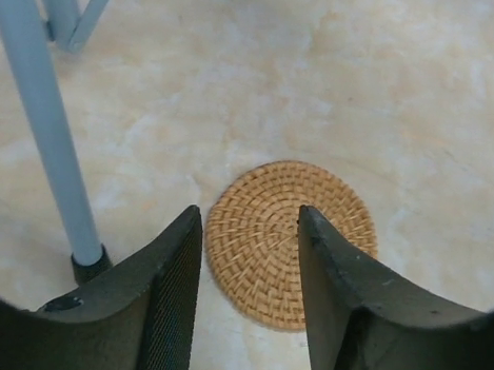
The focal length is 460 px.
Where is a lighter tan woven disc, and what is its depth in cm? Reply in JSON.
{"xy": [253, 216], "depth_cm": 26.4}
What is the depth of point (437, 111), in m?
0.327
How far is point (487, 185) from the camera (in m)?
0.306
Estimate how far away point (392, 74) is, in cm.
33.5
